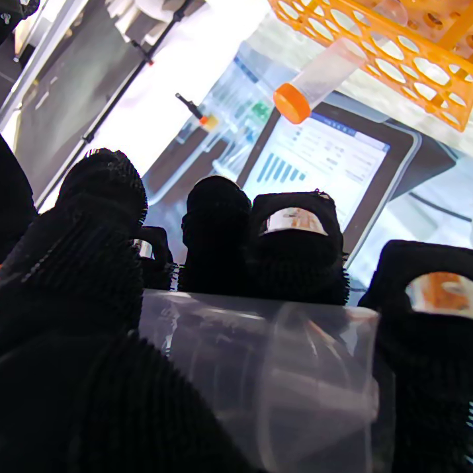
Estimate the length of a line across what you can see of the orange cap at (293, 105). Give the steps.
Actual size ≈ 3.3 cm
Edges: (277, 89), (306, 118)
Apparent size = √((306 − 277)² + (118 − 89)²) = 41 px
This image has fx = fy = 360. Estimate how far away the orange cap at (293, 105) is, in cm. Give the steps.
Depth = focal length × actual size ÷ apparent size = 360 × 3.3 ÷ 41 = 29.0 cm
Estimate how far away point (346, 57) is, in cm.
29.0
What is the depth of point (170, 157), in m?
1.109
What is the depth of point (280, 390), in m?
0.077
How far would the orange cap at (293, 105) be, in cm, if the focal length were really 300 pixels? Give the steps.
Depth = focal length × actual size ÷ apparent size = 300 × 3.3 ÷ 41 = 24.1 cm
